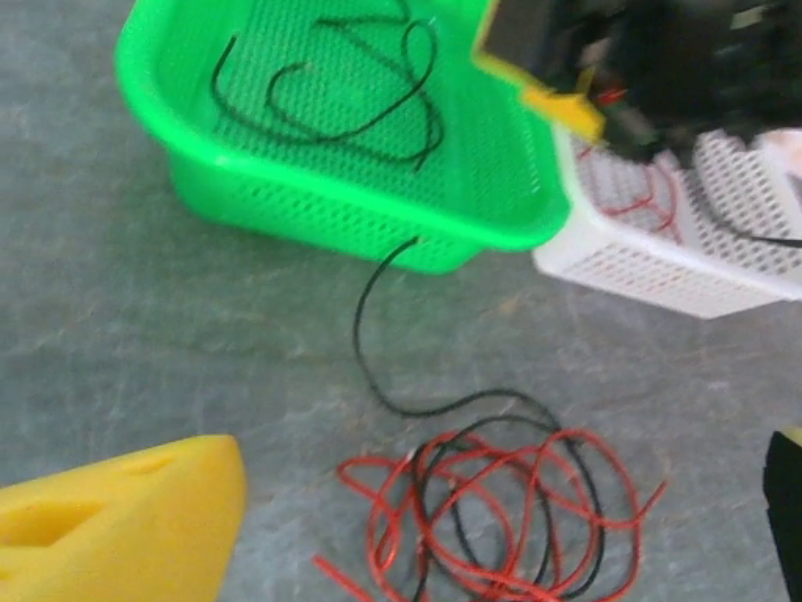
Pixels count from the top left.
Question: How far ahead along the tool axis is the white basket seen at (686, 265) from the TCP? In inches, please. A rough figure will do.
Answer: 12

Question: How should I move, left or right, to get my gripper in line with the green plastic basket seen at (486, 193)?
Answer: left

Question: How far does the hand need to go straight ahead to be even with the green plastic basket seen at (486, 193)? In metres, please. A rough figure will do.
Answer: 0.36

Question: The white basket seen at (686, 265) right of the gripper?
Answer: Yes.

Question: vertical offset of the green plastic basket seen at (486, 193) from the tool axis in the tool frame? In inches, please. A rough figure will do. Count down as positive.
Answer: 4

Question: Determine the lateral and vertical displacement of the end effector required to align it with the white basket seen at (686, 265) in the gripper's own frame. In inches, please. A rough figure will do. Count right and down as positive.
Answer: 5, 5

